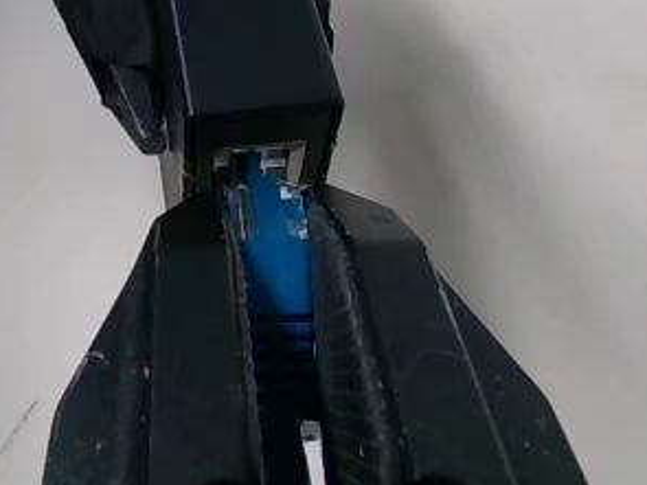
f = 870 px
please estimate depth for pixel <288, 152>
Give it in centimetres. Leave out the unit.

10.4

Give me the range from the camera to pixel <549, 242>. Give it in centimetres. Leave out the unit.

23.5

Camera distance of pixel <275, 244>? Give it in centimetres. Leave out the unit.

9.0

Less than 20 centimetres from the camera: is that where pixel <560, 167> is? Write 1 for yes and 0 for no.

0

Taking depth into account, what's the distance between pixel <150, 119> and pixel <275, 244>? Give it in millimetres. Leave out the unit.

39

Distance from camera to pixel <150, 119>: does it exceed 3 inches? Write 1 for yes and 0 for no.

1

